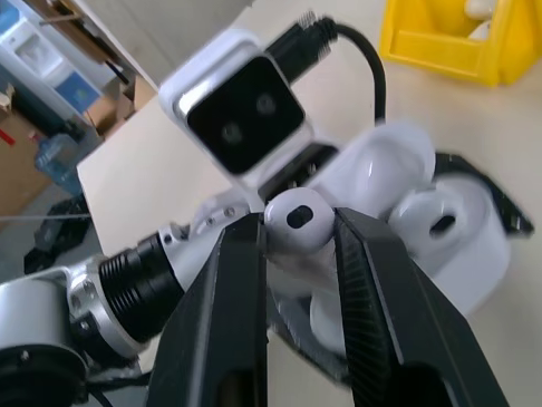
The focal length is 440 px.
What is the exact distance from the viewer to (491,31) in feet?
0.919

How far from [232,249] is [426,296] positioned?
3.3cm

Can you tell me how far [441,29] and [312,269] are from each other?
34.4 centimetres

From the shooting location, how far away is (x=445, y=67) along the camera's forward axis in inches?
12.63

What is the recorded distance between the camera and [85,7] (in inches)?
37.64

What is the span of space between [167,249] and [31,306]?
0.265 ft

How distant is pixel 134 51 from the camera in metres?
1.033

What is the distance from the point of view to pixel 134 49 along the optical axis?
1.031 meters

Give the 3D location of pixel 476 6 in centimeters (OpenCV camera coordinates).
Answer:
(17.1, -16.4, 35.7)

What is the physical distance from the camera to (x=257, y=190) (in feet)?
0.664

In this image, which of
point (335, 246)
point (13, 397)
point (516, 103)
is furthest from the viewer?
point (516, 103)

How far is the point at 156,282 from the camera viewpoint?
9.71 inches

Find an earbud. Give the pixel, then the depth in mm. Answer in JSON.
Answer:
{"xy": [297, 219], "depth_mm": 101}

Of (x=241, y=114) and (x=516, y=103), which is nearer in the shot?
(x=241, y=114)

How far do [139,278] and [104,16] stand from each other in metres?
0.915

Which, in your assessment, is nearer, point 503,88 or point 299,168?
point 299,168

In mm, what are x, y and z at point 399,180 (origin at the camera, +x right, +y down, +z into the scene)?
(35, -6, 119)

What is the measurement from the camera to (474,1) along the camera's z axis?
1.180ft
